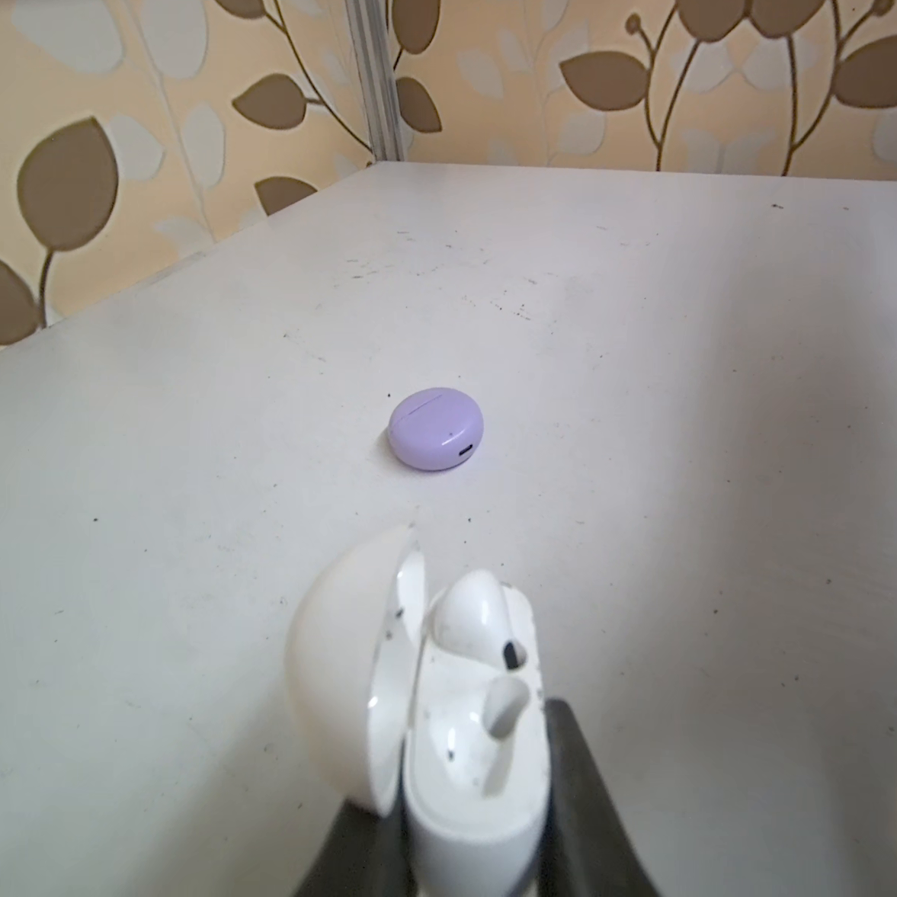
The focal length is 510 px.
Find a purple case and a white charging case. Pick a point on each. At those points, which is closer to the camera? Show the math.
Purple case: at (436, 425), depth ~ 25.6 cm
White charging case: at (411, 698), depth ~ 7.3 cm
Depths: 7.3 < 25.6
Answer: white charging case
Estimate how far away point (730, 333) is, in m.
0.323
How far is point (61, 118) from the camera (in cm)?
43.8
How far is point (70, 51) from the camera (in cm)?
43.4
